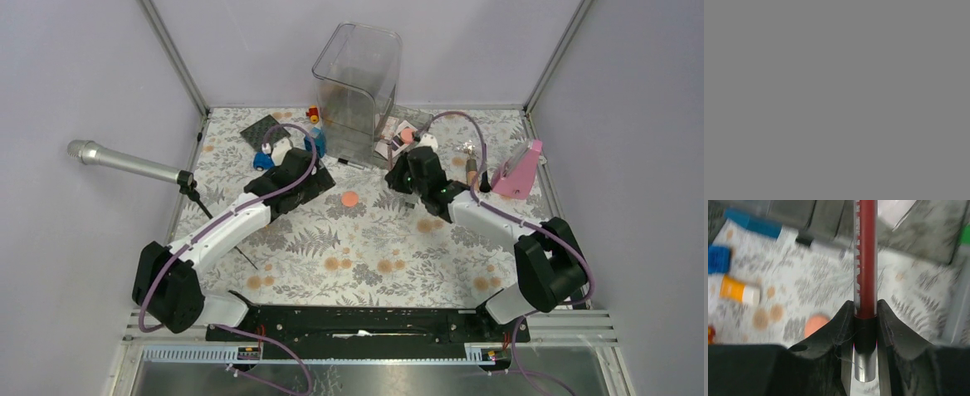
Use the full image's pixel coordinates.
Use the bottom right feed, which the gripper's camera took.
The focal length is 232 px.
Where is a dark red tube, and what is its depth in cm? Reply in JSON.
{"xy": [866, 226], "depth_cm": 12.4}
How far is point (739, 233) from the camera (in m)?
0.454
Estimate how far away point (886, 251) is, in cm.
31.2
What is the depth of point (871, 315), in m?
0.126
